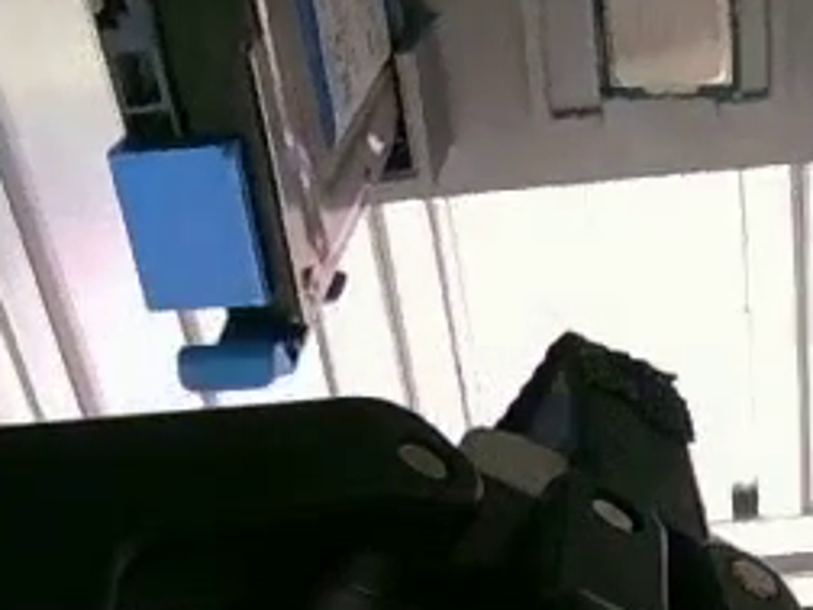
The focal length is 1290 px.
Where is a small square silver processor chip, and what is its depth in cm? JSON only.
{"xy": [666, 1], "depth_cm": 31.4}
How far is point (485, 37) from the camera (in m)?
0.327
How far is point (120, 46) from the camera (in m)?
0.190
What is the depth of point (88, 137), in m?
0.357
